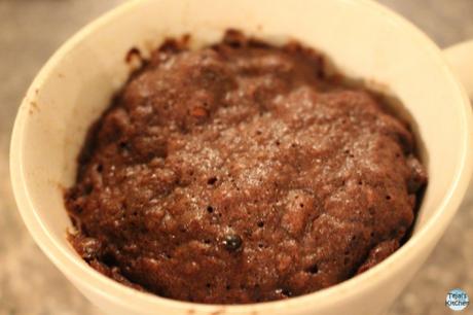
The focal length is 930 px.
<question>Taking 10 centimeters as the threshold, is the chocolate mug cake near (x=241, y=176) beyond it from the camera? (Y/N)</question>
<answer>Y.</answer>
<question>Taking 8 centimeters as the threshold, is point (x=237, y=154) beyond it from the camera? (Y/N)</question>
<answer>Y.</answer>
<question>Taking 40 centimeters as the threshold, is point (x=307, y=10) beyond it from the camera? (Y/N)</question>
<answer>N.</answer>
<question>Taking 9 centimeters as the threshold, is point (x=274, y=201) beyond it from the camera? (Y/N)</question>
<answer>Y.</answer>
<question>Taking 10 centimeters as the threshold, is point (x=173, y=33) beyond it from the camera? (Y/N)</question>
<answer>Y.</answer>
